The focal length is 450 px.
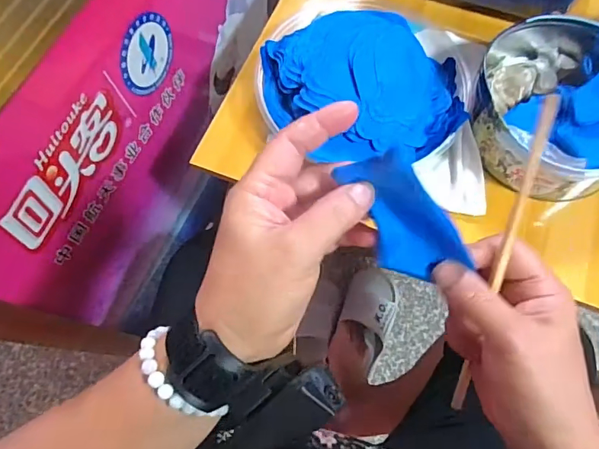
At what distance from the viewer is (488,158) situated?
47.2 cm

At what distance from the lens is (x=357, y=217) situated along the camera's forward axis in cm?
23.9

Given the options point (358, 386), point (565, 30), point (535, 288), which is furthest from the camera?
point (358, 386)

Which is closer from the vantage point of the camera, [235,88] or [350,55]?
[350,55]

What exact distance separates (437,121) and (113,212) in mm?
403

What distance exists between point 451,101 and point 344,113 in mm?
298

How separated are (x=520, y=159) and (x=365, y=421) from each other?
48.9cm

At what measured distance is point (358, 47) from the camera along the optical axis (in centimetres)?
47.2

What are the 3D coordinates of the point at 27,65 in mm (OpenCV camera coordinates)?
(-212, -124, 368)

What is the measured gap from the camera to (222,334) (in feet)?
0.749

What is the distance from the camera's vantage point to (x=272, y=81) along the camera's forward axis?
1.637ft

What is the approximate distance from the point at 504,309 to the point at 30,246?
1.436 ft

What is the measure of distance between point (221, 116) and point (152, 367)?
0.351 meters

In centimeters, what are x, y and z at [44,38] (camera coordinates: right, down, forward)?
(-20.2, -14.8, 37.3)

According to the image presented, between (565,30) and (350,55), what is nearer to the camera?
(350,55)

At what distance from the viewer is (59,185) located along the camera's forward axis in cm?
46.8

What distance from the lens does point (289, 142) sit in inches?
10.00

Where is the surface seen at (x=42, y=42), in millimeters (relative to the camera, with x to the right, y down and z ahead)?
(-203, -145, 372)

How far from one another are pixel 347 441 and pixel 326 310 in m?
0.450

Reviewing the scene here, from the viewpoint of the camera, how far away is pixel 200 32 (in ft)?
2.028

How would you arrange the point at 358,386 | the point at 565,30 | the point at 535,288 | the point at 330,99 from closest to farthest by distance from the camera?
the point at 535,288 → the point at 330,99 → the point at 565,30 → the point at 358,386

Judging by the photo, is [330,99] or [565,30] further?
[565,30]

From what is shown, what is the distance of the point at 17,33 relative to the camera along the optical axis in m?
0.350
